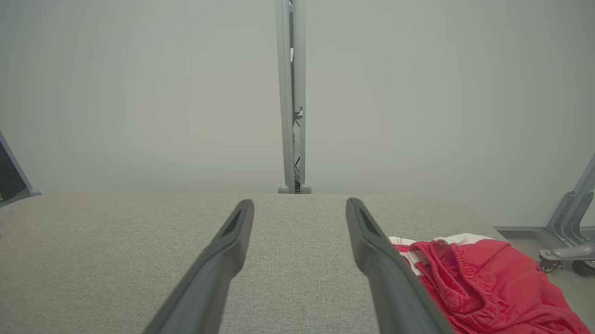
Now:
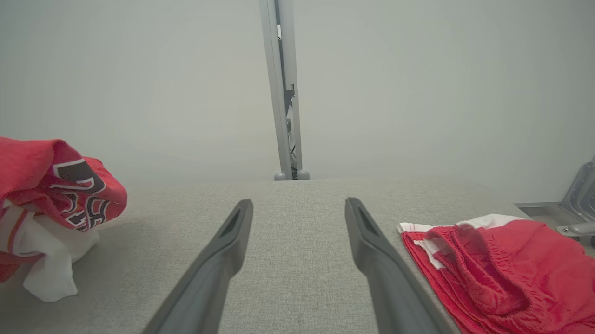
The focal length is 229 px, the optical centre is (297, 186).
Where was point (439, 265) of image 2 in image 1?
[419, 273]
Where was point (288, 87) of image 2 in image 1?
[296, 109]
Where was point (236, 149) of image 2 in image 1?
[245, 161]
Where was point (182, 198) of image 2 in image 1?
[199, 205]
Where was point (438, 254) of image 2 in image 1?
[418, 264]
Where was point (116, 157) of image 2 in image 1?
[132, 162]
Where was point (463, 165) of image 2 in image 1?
[454, 188]
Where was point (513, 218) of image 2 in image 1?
[483, 237]
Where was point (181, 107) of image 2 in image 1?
[198, 121]
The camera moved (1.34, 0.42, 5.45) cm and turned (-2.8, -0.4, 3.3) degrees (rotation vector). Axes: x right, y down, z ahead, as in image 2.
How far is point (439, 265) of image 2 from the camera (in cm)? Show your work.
Same point in image 1: (419, 273)
Lens distortion: small
Without the rotation = (419, 273) rotated by (2.8, 0.4, -3.3) degrees = (423, 254)
Parallax in x = 423 - 439 = -16 px
Pixels from centre = 423 - 297 = 126 px
Depth = (focal length * move right - pixels from centre * move ahead) / parallax = (229 * 1.34 - 126 * 5.45) / (-16) = (306.86 - 686.7) / (-16) = -379.84 / (-16) = 23.7 cm
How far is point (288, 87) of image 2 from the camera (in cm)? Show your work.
Same point in image 1: (296, 109)
Lens distortion: small
Without the rotation = (296, 109) rotated by (2.8, 0.4, -3.3) degrees = (293, 96)
Parallax in y = 96 - 87 = 9 px, too small to triangulate
Depth ~ 62.9 cm
